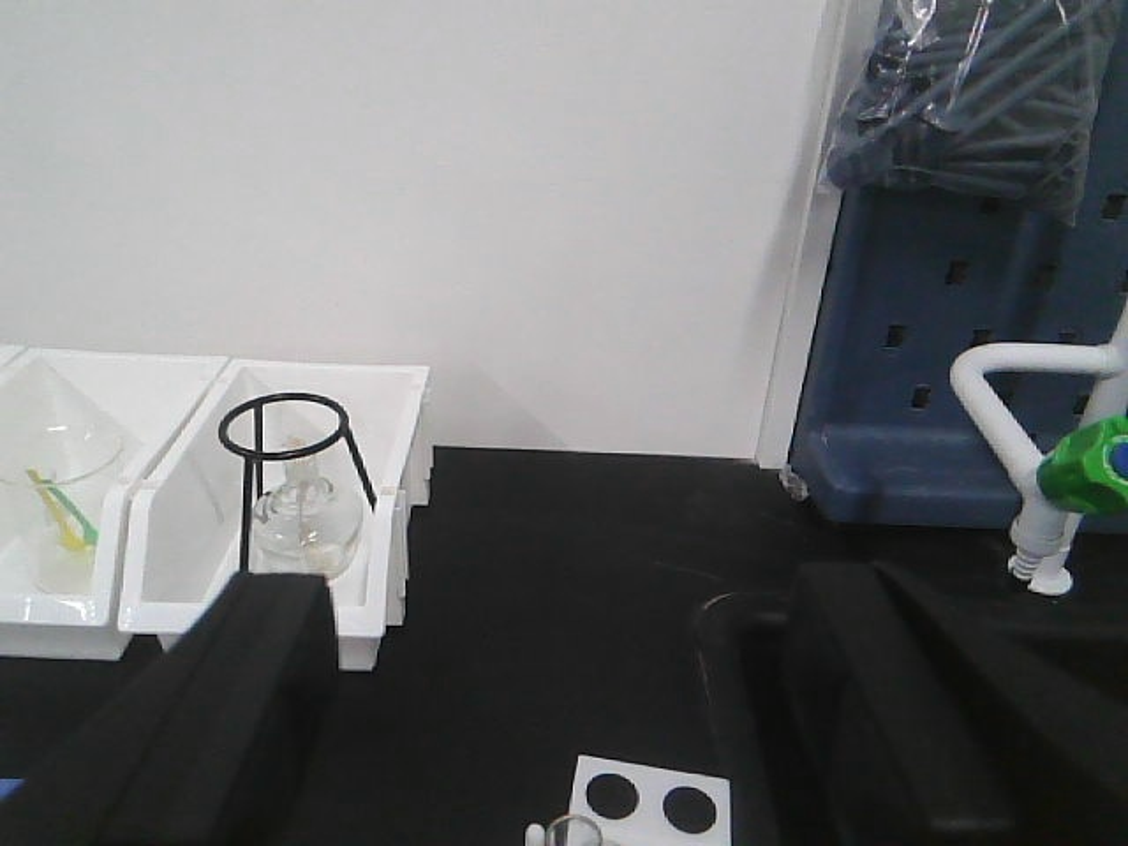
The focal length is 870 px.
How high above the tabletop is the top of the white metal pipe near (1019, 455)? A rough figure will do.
19 cm
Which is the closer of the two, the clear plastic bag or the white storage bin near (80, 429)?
the clear plastic bag
